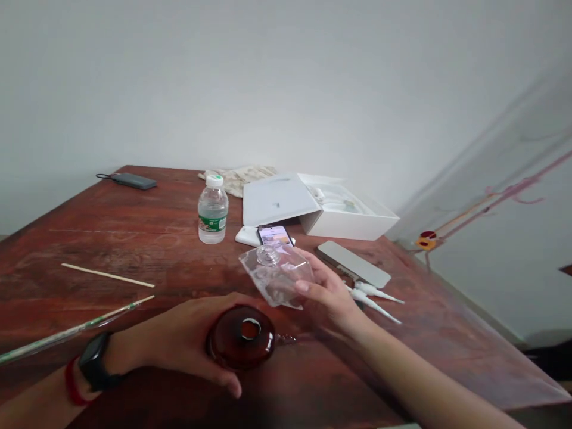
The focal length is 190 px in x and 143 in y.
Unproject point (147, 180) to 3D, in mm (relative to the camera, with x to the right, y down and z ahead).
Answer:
(-511, -166, 597)

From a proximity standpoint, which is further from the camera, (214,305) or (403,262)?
(403,262)

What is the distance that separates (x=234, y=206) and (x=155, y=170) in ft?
1.53

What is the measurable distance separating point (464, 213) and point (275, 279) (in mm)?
1318

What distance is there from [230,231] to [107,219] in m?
0.33

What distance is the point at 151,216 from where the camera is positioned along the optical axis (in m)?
0.46

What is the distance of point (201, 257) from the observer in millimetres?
393

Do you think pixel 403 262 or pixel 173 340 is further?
pixel 403 262

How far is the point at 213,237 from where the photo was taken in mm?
433

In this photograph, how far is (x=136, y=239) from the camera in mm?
376

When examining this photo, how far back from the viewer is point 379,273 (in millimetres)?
470

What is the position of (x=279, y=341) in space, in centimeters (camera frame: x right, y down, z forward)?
(-1.3, 26.9, 30.2)

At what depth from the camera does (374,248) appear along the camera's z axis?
60.2cm

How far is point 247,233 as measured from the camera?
462 millimetres

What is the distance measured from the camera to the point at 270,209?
53.4 cm

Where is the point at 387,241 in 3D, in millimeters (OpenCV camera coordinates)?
(306, 115, 667)

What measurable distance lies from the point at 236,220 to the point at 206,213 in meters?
0.18

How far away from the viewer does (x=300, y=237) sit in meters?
0.54

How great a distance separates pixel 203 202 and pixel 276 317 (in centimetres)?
30.4

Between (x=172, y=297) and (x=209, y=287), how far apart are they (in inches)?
2.64
